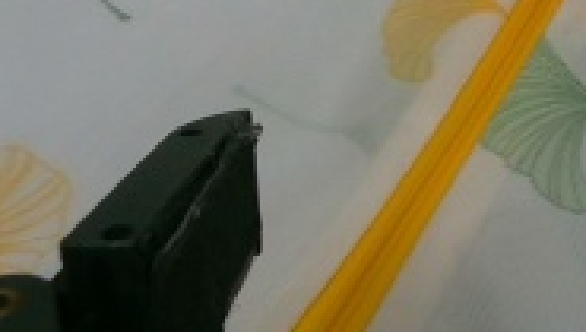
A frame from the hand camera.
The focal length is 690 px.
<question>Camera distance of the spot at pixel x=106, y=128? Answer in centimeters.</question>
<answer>16.5</answer>
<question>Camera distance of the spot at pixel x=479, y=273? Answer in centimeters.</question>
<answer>13.8</answer>
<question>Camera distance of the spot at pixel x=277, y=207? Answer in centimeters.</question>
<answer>15.0</answer>
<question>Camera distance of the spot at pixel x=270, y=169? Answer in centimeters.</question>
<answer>15.5</answer>
